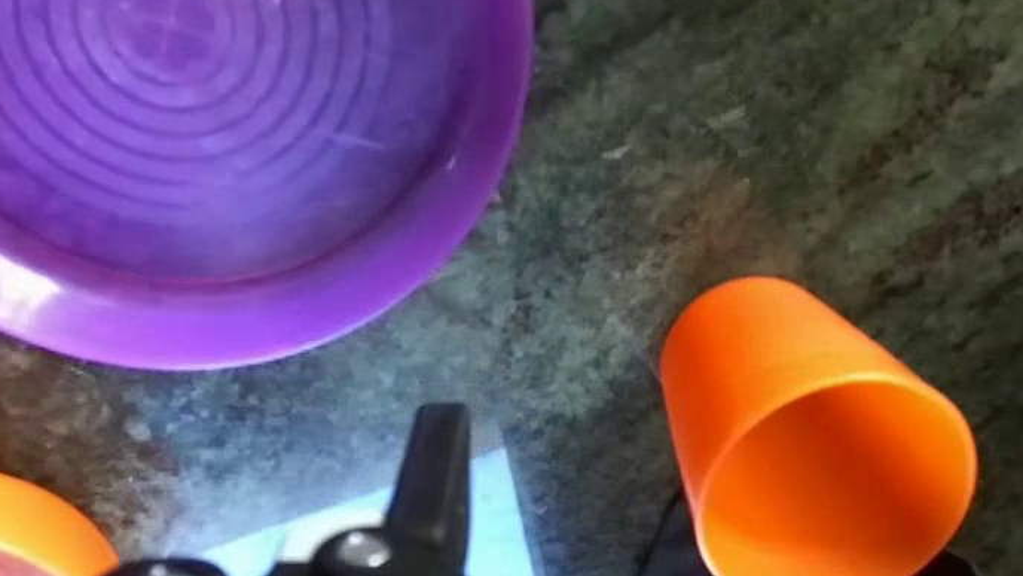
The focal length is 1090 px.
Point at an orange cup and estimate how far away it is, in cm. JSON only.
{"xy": [827, 448], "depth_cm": 34.2}
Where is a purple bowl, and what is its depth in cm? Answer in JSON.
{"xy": [134, 20], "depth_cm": 28.0}
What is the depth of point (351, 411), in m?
0.35
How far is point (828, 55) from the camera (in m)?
0.32
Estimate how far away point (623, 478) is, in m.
0.38
